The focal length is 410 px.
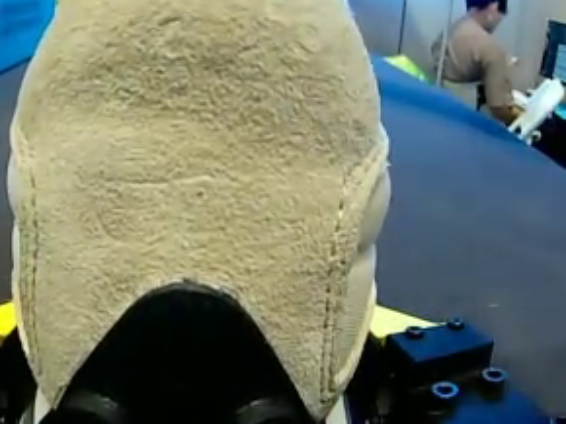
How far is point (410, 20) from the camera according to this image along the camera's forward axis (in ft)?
6.655

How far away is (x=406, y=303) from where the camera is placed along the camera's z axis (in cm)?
17.5

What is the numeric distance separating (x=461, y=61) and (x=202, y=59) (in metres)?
1.877

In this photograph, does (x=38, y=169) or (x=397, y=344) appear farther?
(x=397, y=344)

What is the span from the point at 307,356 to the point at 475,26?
197.0cm

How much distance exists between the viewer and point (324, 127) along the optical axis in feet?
0.254

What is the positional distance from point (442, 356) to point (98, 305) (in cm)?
7.1

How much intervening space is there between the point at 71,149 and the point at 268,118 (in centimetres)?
3.7

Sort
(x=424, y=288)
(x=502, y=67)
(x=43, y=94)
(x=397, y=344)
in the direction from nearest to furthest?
(x=43, y=94) < (x=397, y=344) < (x=424, y=288) < (x=502, y=67)

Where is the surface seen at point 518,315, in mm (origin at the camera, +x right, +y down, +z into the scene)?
(115, 53, 172)

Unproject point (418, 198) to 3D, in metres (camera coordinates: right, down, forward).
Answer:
(0.091, -0.007, 0.267)

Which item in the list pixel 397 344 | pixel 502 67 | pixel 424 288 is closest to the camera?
pixel 397 344

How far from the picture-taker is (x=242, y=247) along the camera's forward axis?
0.074 metres

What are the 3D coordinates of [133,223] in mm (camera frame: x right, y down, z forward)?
(-26, 2, 70)

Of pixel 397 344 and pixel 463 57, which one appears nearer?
pixel 397 344

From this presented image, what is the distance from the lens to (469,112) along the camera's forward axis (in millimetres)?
497

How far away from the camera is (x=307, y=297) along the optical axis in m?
0.079

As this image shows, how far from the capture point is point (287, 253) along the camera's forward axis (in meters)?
0.077

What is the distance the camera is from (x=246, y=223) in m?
0.074

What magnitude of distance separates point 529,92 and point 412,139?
2.436 m

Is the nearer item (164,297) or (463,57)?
(164,297)

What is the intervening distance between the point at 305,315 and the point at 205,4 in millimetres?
61

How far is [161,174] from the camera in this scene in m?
0.070
